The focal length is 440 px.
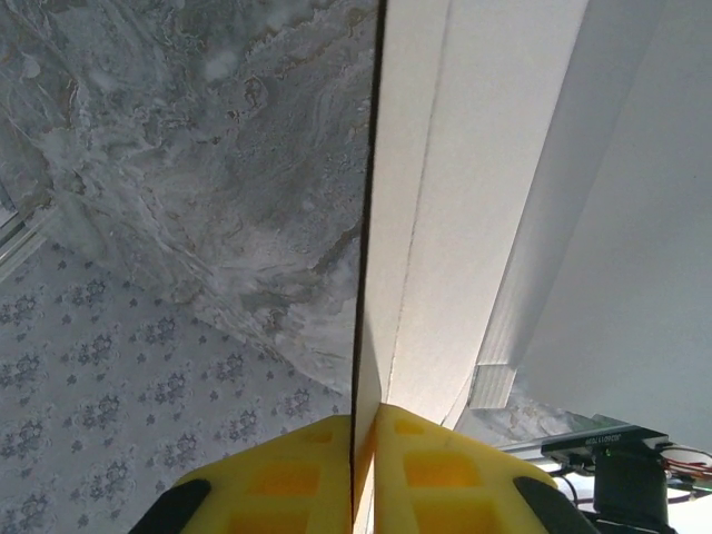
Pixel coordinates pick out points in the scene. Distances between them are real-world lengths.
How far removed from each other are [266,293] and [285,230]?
12.7 cm

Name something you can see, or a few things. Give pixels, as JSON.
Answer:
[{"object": "paper box", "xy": [478, 167]}]

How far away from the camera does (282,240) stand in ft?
1.27

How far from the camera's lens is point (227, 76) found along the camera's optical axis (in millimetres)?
267

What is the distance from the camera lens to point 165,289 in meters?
0.58

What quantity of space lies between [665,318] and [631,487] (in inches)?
11.06

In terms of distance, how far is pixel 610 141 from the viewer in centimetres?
19.8

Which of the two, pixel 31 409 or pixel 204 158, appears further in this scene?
pixel 31 409

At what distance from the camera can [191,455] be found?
590 mm

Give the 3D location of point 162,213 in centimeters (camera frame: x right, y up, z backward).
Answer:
(-19.2, 5.4, -42.7)

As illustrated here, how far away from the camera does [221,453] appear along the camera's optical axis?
599 millimetres

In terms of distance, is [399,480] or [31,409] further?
[31,409]

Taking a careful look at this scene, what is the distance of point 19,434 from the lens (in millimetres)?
533

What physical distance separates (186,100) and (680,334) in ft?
1.08

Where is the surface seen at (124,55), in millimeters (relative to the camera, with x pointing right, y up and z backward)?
(-155, 141, -285)

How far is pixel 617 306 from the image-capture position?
0.755ft

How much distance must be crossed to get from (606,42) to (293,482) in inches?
7.61

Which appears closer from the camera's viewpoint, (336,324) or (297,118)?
(297,118)
